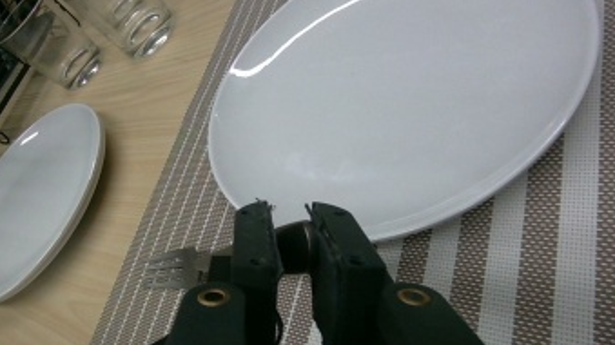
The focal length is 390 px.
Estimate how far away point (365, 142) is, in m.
0.208
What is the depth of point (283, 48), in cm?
27.4
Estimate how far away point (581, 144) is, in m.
0.160
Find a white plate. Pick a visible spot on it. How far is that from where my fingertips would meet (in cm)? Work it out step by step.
Where the fingertips would meet: pixel (286, 238), depth: about 11.2 cm
White plate: pixel (405, 100), depth: about 20.7 cm
Forward = object depth - fingertip depth = 20.7 - 11.2 = 9.5 cm
Right of the fingertips: about 7.1 cm
Down from the fingertips: about -6.6 cm
Straight-line distance = sqrt(forward^2 + right^2 + down^2) = sqrt(9.5^2 + 7.1^2 + (-6.6)^2) = 13.6 cm
